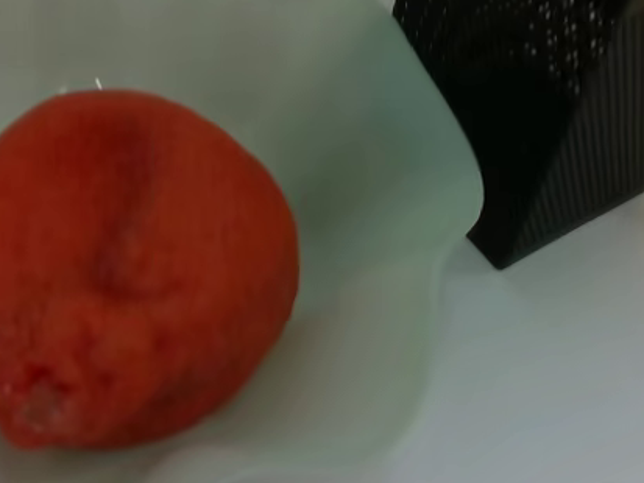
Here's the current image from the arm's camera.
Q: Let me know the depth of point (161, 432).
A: 23.4 cm
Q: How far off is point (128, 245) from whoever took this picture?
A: 21.3 cm
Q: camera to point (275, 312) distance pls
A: 23.7 cm
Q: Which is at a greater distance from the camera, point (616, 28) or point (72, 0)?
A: Point (72, 0)
